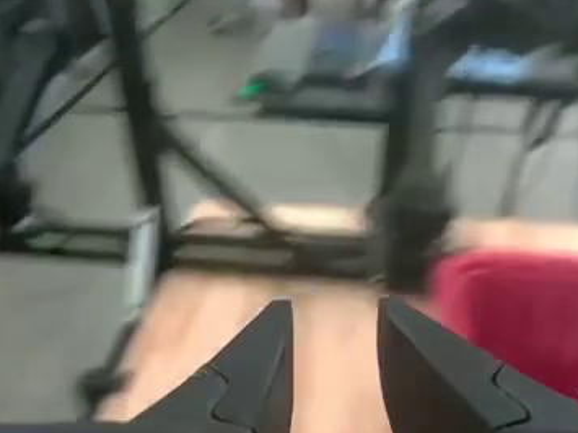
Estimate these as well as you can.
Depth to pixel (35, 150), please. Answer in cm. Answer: 288.8 cm
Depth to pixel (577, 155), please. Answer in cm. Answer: 276.0 cm
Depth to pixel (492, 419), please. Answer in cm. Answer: 6.0 cm
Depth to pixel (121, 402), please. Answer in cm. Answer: 60.2 cm
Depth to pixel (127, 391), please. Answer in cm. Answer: 61.4 cm
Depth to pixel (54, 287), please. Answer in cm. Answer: 196.9 cm
